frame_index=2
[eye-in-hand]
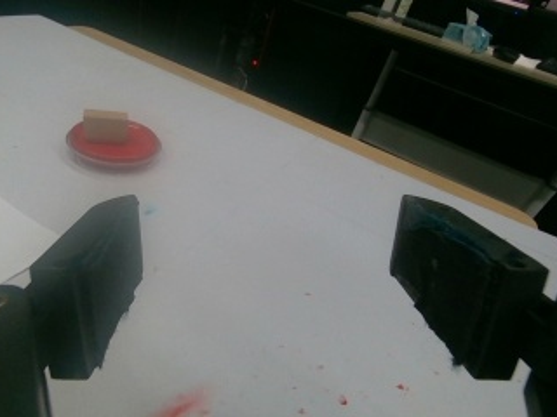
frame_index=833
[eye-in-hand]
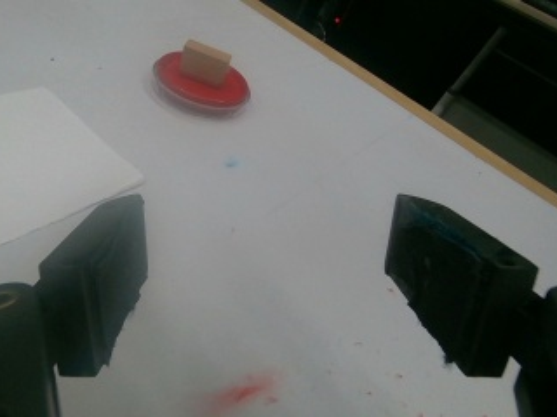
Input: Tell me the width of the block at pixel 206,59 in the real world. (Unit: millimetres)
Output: ~24 mm.
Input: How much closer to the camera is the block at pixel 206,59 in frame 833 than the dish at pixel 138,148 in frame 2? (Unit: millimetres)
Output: 45 mm.
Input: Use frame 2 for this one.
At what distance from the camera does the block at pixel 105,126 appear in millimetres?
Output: ~313 mm.
